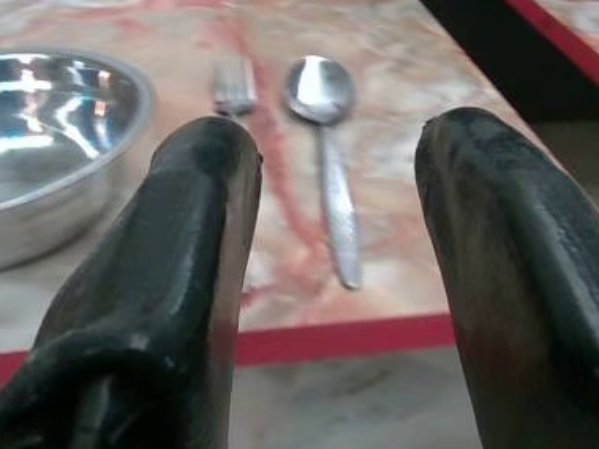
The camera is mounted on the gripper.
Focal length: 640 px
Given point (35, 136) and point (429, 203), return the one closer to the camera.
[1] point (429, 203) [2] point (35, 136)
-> 1
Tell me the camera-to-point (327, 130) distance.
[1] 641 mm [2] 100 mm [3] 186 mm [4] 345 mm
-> 4
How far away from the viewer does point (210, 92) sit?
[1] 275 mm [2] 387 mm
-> 2
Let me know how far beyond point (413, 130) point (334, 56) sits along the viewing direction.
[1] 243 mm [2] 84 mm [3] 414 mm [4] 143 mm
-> 2
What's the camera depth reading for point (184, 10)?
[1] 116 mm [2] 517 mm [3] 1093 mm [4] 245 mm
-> 2
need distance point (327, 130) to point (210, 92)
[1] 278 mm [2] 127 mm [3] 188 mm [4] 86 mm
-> 4
